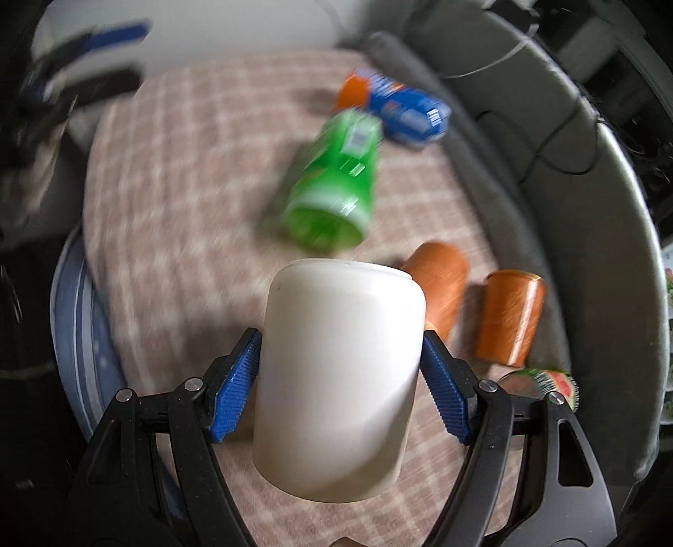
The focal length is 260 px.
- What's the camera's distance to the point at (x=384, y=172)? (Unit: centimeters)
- Roughly 26.1 cm
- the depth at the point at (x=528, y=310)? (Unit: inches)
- Roughly 7.3 in
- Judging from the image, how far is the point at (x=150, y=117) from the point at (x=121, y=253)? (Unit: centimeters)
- Roughly 17.4 cm
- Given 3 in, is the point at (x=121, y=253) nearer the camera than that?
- No
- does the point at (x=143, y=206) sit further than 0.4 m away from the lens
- No
